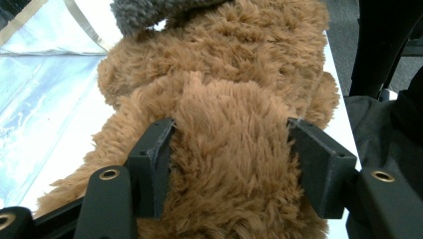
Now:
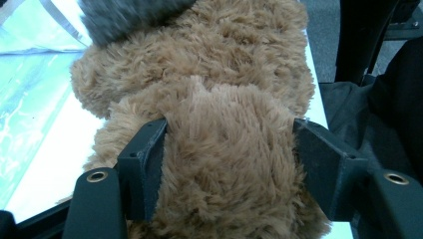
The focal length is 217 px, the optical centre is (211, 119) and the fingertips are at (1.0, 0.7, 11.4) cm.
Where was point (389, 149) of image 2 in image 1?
[418, 168]
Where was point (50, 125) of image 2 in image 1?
[66, 127]
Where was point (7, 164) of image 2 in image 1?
[19, 166]
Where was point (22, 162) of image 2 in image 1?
[35, 164]
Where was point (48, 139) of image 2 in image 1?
[63, 141]
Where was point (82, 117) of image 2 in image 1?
[98, 119]
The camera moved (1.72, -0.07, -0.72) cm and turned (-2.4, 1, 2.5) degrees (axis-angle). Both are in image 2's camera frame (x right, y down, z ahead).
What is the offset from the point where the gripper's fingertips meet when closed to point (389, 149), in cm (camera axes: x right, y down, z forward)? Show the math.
In image 1: (418, 168)
Lens distortion: small
Corrected for the turn = (418, 168) rotated by (2.4, -1, -2.5) degrees = (411, 149)
Shift in x = 411 − 389 = 22 px
Pixels from centre = 411 − 211 = 200 px
Depth = (focal length × move right − pixels from centre × move ahead) / shift = (217 × 1.72 − 200 × (-0.72)) / 22 = (373.24 − (-144)) / 22 = 517.24 / 22 = 23.5 cm
Right of the camera ≈ 19.5 cm
Down from the camera ≈ 3.3 cm
From the fingertips = (right, down, depth) − fingertips = (19.5, 3.3, 23.5) − (1.0, 0.7, 11.4) = (18.5, 2.6, 12.1) cm
Between the fingers? no
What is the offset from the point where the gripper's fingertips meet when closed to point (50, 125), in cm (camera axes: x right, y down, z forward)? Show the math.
In image 1: (66, 127)
Lens distortion: small
Corrected for the turn = (66, 127) rotated by (2.4, -1, -2.5) degrees = (61, 124)
Shift in x = 61 − 50 = 11 px
Pixels from centre = 61 − 211 = -150 px
Depth = (focal length × move right − pixels from centre × move ahead) / shift = (217 × 1.72 − (-150) × (-0.72)) / 11 = (373.24 − 108) / 11 = 265.24 / 11 = 24.1 cm
Right of the camera ≈ -18.1 cm
Down from the camera ≈ 0.7 cm
From the fingertips = (right, down, depth) − fingertips = (-18.1, 0.7, 24.1) − (1.0, 0.7, 11.4) = (-19.1, 0.0, 12.7) cm
Between the fingers? no
